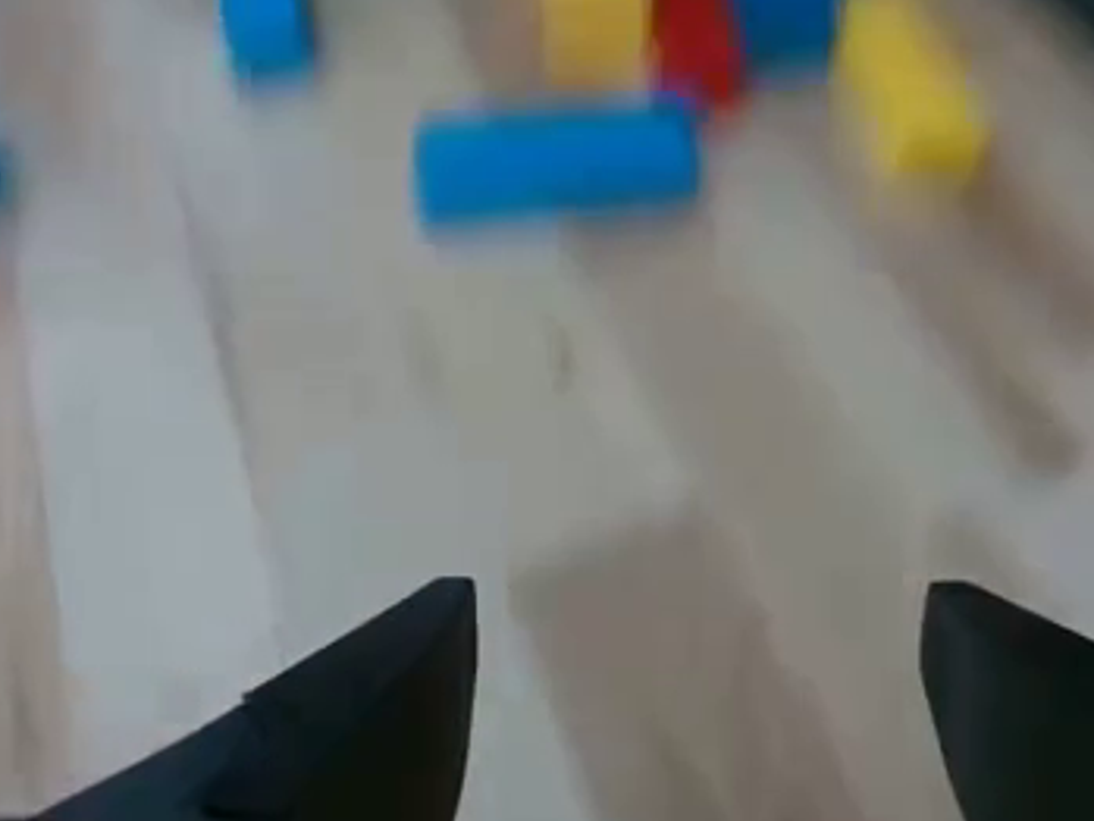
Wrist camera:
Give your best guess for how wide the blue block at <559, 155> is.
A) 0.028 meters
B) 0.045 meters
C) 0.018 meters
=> A
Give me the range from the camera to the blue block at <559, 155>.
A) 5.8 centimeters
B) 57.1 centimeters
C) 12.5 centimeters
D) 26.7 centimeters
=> D
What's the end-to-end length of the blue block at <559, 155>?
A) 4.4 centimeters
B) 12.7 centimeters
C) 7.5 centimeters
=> C
